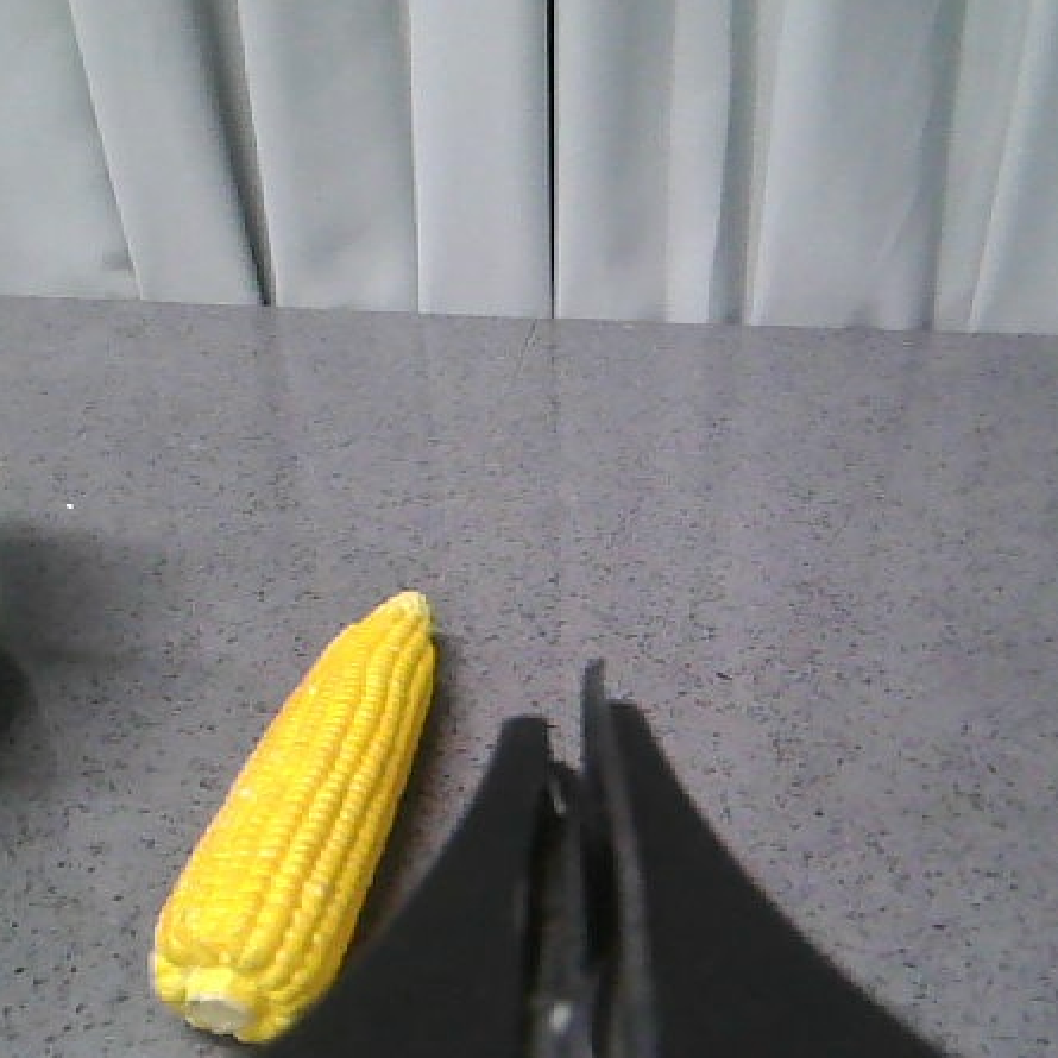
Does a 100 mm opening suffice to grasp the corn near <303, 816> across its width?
Yep.
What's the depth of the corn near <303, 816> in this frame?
Approximately 33.6 cm.
